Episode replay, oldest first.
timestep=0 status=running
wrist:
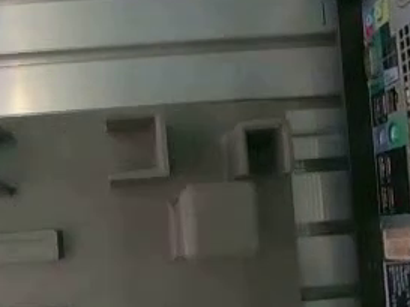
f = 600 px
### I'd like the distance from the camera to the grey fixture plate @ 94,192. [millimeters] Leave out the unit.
351

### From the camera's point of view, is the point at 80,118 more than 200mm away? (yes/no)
Yes.

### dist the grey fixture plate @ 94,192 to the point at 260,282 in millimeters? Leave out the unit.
114

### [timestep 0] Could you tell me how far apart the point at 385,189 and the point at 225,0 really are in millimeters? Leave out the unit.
151

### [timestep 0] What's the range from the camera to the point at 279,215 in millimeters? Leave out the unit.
368

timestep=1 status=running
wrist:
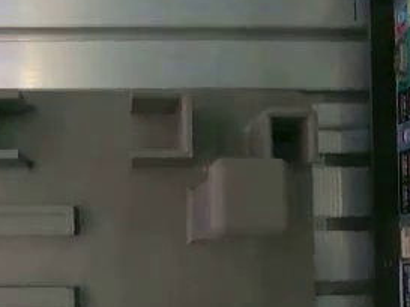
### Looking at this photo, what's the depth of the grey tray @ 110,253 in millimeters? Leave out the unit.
344

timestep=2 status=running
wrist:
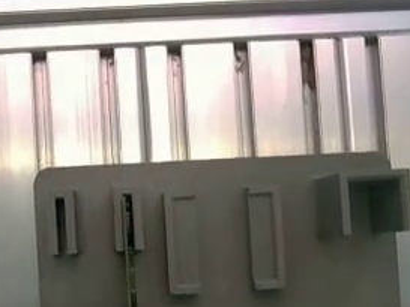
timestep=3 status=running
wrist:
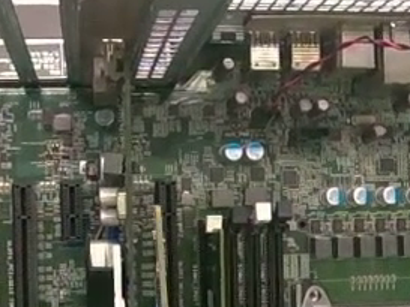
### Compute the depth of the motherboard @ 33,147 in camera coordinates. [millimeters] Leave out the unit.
255

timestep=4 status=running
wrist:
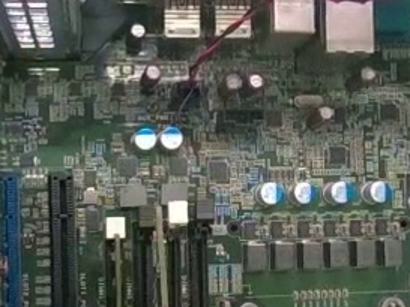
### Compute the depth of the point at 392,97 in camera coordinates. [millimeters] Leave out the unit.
241

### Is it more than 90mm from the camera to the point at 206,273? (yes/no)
Yes.

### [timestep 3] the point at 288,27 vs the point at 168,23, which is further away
point at 288,27

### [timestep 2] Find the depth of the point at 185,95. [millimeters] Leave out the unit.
358

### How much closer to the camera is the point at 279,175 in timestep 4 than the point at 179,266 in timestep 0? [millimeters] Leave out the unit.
124

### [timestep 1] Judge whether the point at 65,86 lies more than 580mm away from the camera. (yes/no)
No.

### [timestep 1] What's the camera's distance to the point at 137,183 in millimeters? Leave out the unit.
353

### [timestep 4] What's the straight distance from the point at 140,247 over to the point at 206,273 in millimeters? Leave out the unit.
26

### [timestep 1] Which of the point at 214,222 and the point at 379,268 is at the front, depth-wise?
point at 214,222

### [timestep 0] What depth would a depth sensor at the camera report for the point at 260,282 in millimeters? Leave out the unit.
360

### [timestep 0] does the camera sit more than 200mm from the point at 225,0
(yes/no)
Yes.

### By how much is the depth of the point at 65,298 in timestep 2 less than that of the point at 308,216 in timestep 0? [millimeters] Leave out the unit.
52

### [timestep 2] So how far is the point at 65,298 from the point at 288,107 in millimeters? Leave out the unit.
172

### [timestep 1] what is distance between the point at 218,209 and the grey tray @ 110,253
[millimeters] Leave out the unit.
143

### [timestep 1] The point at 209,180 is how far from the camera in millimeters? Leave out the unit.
226

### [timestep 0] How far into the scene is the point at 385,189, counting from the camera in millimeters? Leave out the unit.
357

